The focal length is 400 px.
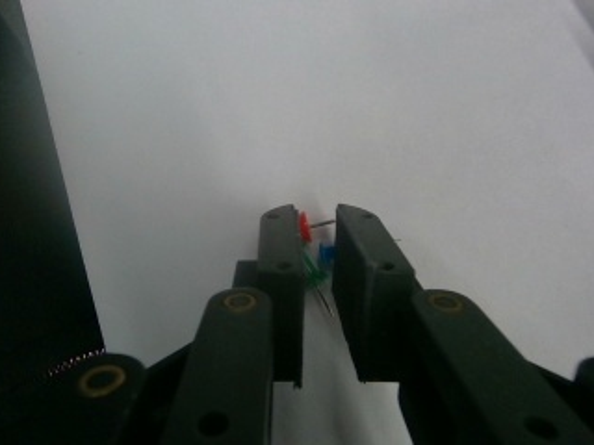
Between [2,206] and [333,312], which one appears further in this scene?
[2,206]

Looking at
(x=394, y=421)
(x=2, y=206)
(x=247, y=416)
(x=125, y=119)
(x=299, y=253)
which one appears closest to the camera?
(x=247, y=416)

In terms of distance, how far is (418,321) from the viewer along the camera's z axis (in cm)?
6.8

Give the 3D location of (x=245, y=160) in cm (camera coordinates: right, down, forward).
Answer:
(-1.6, -2.0, 12.7)

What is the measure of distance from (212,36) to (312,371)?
0.371ft

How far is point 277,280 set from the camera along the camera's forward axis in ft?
0.25

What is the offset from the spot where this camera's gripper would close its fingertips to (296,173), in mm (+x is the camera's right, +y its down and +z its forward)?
(-4, -22, 13)

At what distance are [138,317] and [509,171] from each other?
0.12m

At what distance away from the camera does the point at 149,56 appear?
0.14m

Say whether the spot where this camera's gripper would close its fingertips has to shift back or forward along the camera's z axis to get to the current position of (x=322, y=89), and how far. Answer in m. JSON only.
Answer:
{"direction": "forward", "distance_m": 0.018}

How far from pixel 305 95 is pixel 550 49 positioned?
0.08 metres

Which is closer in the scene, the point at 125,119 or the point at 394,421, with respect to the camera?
the point at 394,421

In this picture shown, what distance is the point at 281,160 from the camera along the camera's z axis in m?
0.13

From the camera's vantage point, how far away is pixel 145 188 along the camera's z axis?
0.417 ft

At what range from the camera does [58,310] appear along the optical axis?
0.15m

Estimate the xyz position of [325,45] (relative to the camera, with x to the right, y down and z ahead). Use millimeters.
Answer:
(9, -59, 134)

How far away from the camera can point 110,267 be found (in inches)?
4.84

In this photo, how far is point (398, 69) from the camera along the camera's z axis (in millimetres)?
131

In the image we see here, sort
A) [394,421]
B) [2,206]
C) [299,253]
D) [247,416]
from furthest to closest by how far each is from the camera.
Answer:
1. [2,206]
2. [394,421]
3. [299,253]
4. [247,416]

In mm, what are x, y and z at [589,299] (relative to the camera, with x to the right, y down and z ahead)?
(81, 21, 116)

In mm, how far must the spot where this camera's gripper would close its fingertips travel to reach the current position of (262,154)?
35

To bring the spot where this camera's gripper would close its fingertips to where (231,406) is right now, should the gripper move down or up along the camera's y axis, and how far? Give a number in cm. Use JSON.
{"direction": "down", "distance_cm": 1.6}

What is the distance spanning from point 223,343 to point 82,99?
0.374 feet

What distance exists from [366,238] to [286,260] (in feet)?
0.06

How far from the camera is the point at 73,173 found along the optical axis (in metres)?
0.13

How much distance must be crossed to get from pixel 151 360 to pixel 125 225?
0.139 feet
